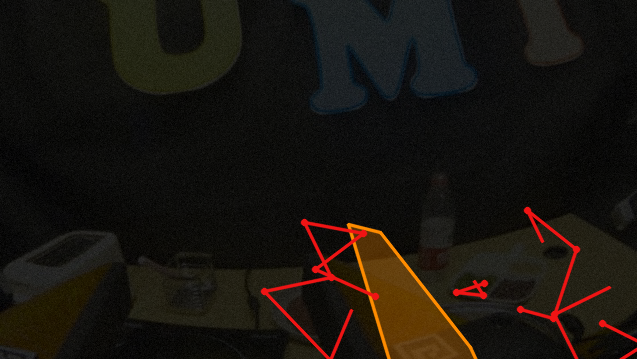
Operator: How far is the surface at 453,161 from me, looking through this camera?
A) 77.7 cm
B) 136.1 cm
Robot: A
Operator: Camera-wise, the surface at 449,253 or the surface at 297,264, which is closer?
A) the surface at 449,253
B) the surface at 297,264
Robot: A
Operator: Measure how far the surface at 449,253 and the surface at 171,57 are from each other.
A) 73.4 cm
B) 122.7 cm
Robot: A
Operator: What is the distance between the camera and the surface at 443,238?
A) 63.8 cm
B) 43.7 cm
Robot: A
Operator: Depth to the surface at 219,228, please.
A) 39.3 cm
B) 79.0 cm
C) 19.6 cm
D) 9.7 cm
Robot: B
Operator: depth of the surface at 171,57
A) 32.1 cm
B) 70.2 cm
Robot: B
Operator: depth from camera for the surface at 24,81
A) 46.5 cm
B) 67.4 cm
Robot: B
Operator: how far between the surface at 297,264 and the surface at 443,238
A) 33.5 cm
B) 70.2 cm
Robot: A
